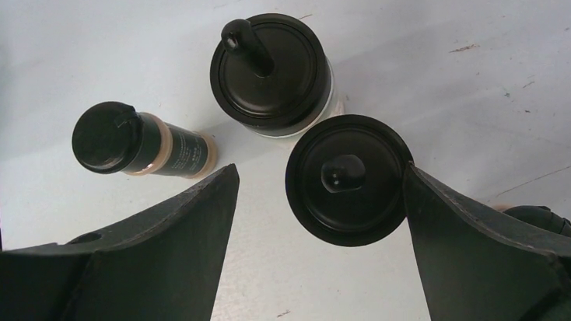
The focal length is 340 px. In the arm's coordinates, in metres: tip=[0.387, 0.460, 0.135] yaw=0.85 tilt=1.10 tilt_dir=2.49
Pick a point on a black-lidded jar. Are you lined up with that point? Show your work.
Black-lidded jar: pixel (124, 141)
Spot straight below the gripper: (321, 173)
Error right in the image ≈ -0.109 m
Error up in the image ≈ 0.020 m
Image right, in the arm's axes = (cos(yaw), sin(yaw)) = (cos(0.85), sin(0.85)) = (0.660, 0.751)
Image up, in the arm's axes = (-sin(yaw), cos(yaw)) = (-0.751, 0.660)
Move = error right × image right + error up × image up = -0.109 × (0.660, 0.751) + 0.020 × (-0.751, 0.660) = (-0.087, -0.069) m
Goal = tip + move = (0.387, 0.460) + (-0.087, -0.069) = (0.300, 0.391) m
Distance to move = √((-0.087)² + (-0.069)²) = 0.111 m
Lined up (within 0.02 m)? 0.111 ≥ 0.02, so no
